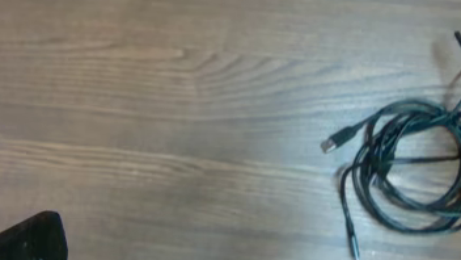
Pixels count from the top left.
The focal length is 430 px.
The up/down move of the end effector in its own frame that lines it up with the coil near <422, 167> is 0.22 metres down.
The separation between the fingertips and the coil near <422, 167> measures 0.42 metres.
